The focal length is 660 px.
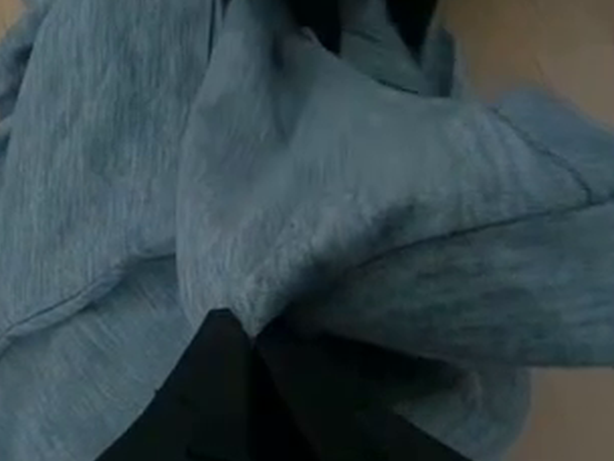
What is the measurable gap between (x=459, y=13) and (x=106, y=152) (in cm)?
14.7

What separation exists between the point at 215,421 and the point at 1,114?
0.877 feet

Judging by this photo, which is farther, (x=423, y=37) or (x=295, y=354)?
(x=423, y=37)

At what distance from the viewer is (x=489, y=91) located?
257 millimetres

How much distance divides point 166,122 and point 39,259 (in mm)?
76

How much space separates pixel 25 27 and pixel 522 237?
236mm

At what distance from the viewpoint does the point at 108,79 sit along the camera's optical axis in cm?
25.2

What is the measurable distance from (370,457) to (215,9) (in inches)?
8.88

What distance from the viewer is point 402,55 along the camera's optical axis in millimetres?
245

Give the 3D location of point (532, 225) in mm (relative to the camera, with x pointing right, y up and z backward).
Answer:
(45, 1, -142)

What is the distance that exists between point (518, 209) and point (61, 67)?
0.193 m

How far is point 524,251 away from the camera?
0.466 ft

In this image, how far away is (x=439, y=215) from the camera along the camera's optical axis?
13.9 cm

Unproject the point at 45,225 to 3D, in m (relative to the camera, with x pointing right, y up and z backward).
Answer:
(-0.106, 0.002, -0.251)

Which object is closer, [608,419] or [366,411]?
[366,411]

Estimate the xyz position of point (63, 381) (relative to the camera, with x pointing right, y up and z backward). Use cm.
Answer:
(-9.6, -6.0, -24.6)

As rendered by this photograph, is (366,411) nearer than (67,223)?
Yes

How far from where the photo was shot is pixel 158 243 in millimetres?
240

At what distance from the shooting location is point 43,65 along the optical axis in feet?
0.845

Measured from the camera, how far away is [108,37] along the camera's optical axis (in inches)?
10.02

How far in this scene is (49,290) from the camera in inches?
9.74
